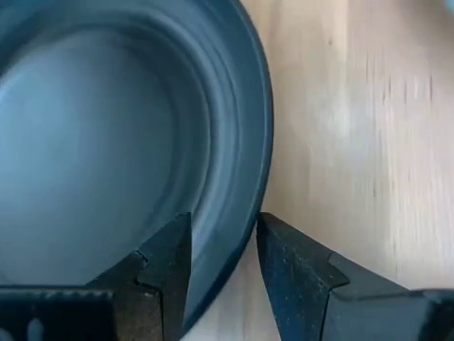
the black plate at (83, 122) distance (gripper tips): 8.8 cm
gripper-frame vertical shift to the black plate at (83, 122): up 2.8 cm
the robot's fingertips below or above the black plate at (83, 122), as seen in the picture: below
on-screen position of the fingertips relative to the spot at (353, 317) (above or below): above
